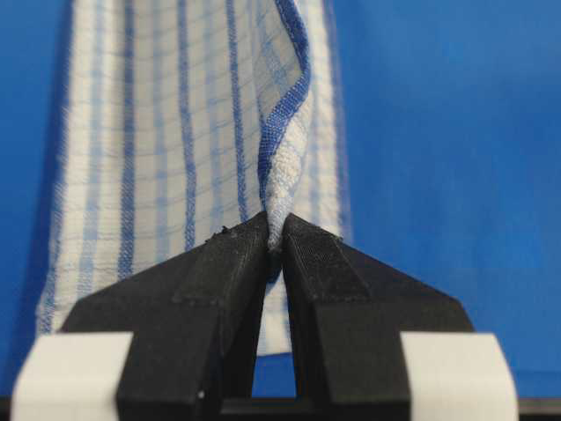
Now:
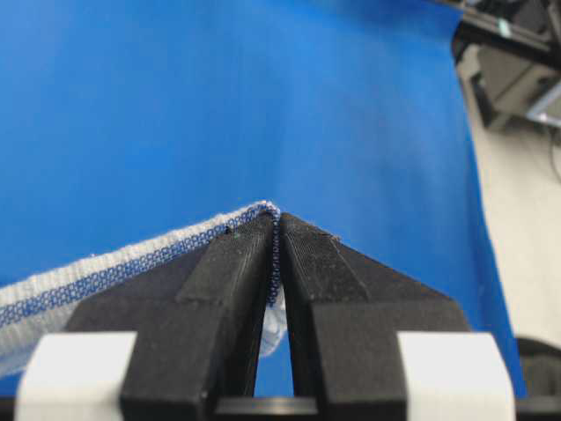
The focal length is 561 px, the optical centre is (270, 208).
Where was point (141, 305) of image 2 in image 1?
on the gripper
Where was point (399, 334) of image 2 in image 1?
on the gripper
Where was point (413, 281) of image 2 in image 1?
on the gripper
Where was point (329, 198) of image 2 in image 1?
out of view
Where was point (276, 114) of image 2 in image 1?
out of view
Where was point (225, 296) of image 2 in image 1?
on the gripper
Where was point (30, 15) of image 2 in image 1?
out of view
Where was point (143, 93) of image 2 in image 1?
out of view
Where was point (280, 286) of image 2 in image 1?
moved
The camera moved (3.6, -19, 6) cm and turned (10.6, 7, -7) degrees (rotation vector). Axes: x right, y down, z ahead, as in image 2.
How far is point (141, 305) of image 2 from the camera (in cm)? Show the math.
Match in image 1: it moves with the camera, so can't triangulate
Depth ≈ 9.1 cm
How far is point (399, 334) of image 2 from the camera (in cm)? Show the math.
Match in image 1: it moves with the camera, so can't triangulate
Depth ≈ 8.3 cm
